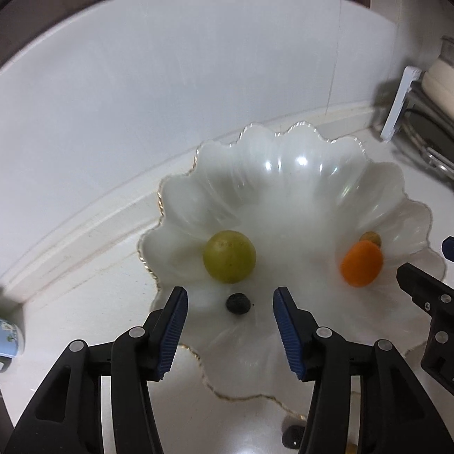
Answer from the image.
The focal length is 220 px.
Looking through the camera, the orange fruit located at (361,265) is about 7 inches away.
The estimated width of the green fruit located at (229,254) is 2 inches.
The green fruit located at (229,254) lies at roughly 7 inches from the camera.
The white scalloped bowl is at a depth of 10 inches.
